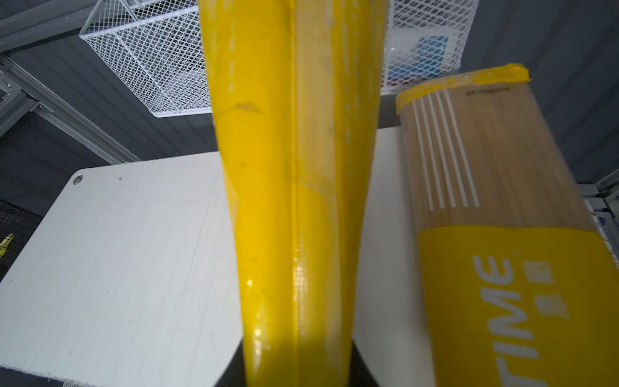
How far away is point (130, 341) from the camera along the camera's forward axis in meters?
0.165

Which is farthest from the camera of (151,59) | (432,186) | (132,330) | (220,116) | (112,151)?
(112,151)

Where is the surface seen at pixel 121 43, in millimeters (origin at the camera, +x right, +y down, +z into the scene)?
(-187, -144, 228)

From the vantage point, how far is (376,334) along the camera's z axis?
0.126 metres

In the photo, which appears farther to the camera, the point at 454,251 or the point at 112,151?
the point at 112,151

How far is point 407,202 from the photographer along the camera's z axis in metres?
0.157

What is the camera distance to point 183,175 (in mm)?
239

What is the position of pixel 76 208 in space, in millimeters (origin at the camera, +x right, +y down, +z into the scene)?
(-268, 22, 261)

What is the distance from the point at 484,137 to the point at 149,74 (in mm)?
332

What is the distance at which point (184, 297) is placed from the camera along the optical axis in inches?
6.70

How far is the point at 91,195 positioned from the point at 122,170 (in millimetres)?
44

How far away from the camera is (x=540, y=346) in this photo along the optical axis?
0.291 ft

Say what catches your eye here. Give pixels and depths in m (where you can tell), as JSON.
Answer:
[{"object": "PASTATIME bag", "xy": [496, 201], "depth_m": 0.120}, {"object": "yellow bag", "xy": [294, 168]}]

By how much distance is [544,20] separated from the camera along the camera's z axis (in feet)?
0.833

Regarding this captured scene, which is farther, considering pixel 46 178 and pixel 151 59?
pixel 46 178

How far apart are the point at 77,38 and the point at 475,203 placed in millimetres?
615

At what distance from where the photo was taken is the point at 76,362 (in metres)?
0.168

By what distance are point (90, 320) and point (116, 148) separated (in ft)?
2.100
